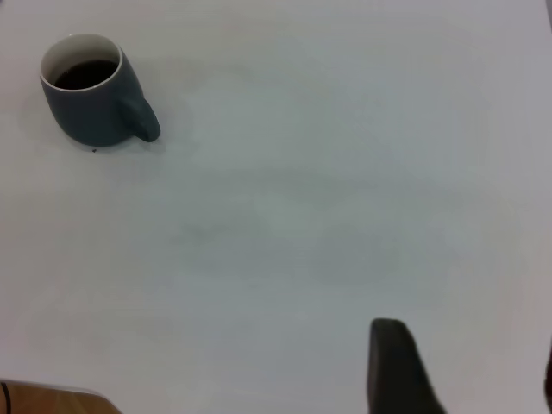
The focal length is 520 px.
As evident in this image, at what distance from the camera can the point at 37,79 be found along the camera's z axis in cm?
62.3

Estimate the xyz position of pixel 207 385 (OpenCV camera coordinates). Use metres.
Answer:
(-0.055, 0.150, 0.454)

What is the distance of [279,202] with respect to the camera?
1.790 ft

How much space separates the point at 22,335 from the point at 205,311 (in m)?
0.163

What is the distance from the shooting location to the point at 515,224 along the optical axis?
536mm

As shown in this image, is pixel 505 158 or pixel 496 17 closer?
pixel 505 158

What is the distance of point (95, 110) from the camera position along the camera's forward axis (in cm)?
53.3

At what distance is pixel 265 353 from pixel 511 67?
45.7cm

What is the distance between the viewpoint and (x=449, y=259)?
1.695 ft

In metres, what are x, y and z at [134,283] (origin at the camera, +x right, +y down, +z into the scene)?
(-0.129, 0.068, 0.499)

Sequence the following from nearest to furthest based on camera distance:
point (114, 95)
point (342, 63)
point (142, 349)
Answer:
point (142, 349) → point (114, 95) → point (342, 63)

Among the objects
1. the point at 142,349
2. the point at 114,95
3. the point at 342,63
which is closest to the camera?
the point at 142,349

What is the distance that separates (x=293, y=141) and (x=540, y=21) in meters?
0.378

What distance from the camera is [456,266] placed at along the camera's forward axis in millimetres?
513

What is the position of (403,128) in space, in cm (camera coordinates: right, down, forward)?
(14.9, -9.4, 59.5)

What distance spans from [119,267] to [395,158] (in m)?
0.311

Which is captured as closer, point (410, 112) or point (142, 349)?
point (142, 349)

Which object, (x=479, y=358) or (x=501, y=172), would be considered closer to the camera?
(x=479, y=358)

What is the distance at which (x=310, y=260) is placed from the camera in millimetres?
513

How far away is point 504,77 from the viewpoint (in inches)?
25.01

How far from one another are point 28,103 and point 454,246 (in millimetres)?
491

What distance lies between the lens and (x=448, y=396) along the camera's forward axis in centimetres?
45.3
